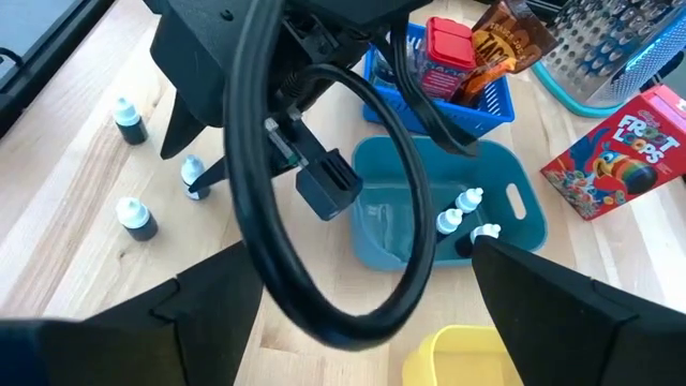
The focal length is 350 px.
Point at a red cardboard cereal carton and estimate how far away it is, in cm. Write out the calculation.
Pixel: (627, 157)
Endpoints: (603, 123), (652, 188)
Apparent size = √((652 − 603)² + (188 − 123)²) = 81 px
Real size ≈ 7.1 cm
Distance from the camera = focal length × real size / apparent size = 350 × 7.1 / 81 = 30.7 cm
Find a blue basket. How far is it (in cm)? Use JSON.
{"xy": [482, 119], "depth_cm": 33.4}
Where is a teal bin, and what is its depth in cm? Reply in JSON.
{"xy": [491, 171], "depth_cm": 32.4}
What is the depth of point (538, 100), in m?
0.457
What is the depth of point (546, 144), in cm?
41.7
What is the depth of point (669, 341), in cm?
5.0
